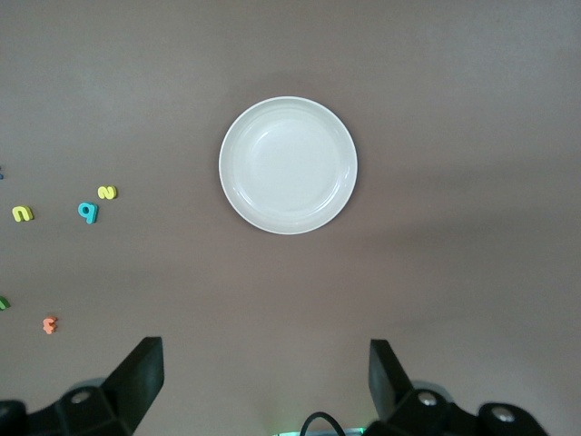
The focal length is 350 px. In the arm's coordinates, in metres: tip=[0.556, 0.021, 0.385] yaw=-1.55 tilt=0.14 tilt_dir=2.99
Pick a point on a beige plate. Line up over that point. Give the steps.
Beige plate: pixel (288, 163)
Going straight down, the gripper lands at: (288, 195)
Gap right in the picture ≈ 0.000 m
Gap up in the picture ≈ 0.047 m
Picture right, in the arm's axes = (cos(yaw), sin(yaw)) = (cos(-1.55), sin(-1.55)) = (0.021, -1.000)
Picture up, in the arm's axes = (-sin(yaw), cos(yaw)) = (1.000, 0.021)
Move = gap right × picture right + gap up × picture up = 0.000 × (0.021, -1.000) + 0.047 × (1.000, 0.021) = (0.047, 0.001) m
Goal = tip + move = (0.556, 0.021) + (0.047, 0.001) = (0.603, 0.022) m
Length of the move = √(0.047² + 0.001²) = 0.047 m
Lined up to begin with (within 0.02 m)? 0.047 ≥ 0.02, so no
